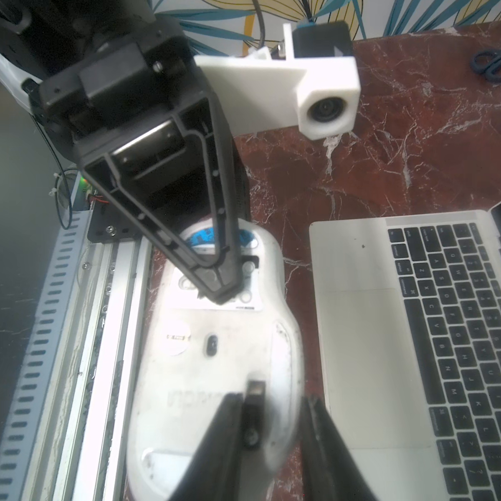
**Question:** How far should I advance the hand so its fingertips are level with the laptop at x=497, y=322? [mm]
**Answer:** 161mm ahead.

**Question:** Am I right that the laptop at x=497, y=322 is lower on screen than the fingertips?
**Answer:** No.

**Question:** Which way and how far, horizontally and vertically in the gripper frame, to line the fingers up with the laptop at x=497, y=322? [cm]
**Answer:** Move 22.8cm to the right and 10.2cm down.

